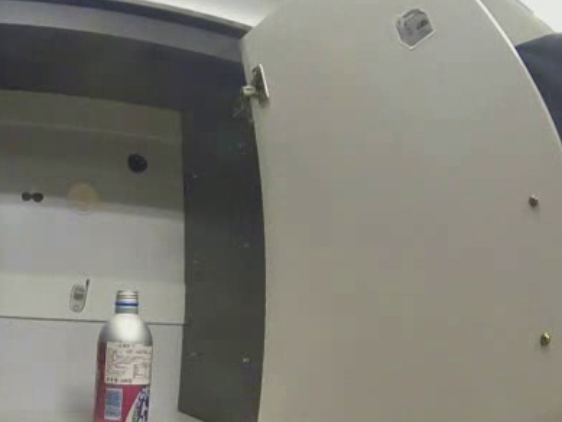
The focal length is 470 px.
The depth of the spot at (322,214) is 477 mm.
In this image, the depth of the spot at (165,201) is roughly 756 mm.
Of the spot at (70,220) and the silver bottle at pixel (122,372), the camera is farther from the spot at (70,220).
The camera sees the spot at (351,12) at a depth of 461 mm.
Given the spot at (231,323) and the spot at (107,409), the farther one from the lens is the spot at (231,323).
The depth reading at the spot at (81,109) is 731 mm.
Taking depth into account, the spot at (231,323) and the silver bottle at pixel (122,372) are 183 mm apart.
